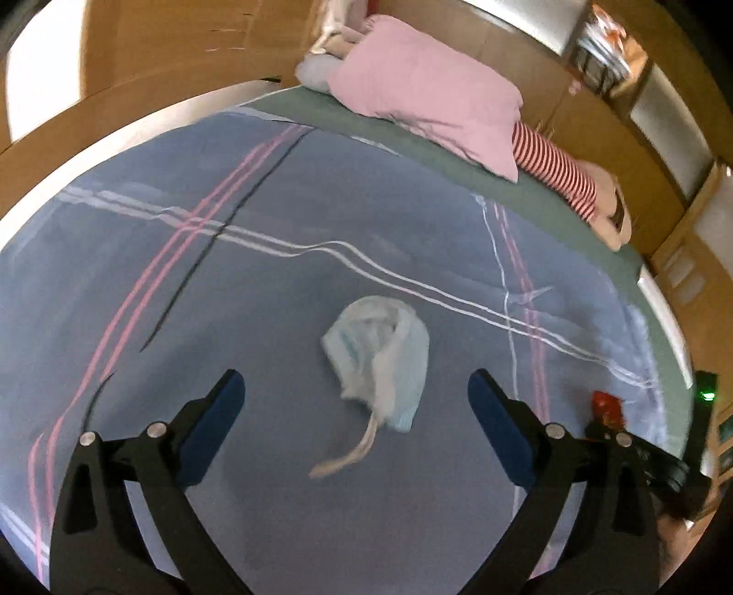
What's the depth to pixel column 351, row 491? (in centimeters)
About 12.7 cm from the camera.
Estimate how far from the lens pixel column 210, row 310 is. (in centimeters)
It's 16.7 cm away.
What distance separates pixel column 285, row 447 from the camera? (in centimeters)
Looks like 13.3 cm.
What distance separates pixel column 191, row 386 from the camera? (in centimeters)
Looks like 13.5 cm.
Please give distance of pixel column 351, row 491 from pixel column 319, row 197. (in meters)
About 0.254 m, straight-line.
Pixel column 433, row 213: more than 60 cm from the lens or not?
no
